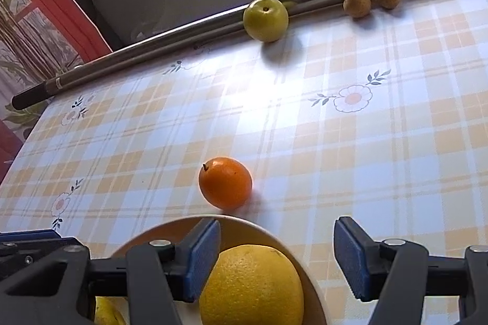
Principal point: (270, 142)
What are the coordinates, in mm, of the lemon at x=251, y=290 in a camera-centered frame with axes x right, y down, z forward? [-10, 76, 175]
